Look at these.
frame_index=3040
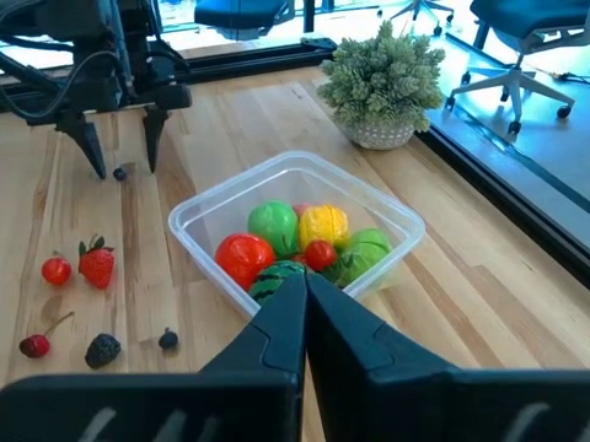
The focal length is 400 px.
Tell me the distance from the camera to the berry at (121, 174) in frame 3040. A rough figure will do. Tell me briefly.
19 in, roughly.
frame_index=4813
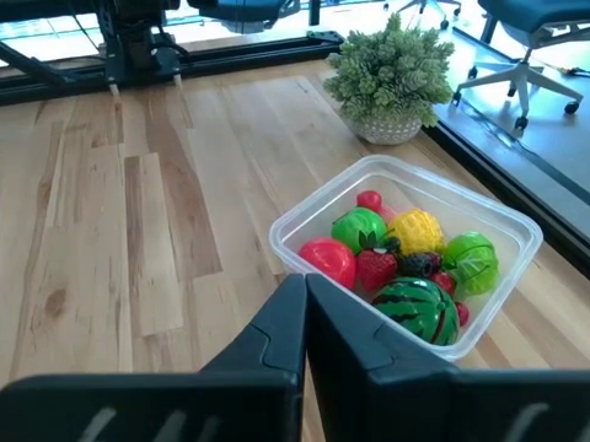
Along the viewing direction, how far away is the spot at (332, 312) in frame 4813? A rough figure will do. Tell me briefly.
Estimated at 3 in.
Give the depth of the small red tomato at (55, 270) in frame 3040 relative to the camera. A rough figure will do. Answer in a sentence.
The camera is 14 in from the small red tomato at (55, 270) in frame 3040.
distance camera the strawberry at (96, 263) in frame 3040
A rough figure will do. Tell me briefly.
Somewhere near 14 in.
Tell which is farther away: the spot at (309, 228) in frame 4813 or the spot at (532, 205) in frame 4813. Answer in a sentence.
The spot at (532, 205) in frame 4813 is the farther one.
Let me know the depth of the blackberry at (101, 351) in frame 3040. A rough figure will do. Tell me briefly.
12 in from the camera.
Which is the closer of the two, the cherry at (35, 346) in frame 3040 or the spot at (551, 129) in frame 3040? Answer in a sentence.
The cherry at (35, 346) in frame 3040 is closer to the camera.
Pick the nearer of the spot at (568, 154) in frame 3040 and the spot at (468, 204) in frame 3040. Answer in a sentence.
That's the spot at (468, 204) in frame 3040.
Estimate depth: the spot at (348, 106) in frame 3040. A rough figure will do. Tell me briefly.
Roughly 19 in from the viewpoint.
